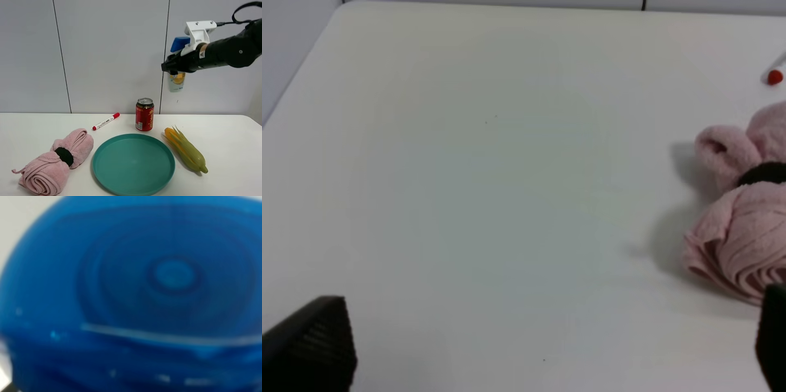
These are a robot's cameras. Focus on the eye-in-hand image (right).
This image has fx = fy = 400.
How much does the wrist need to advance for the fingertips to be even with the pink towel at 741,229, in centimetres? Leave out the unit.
20.8
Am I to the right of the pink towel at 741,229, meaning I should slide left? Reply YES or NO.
NO
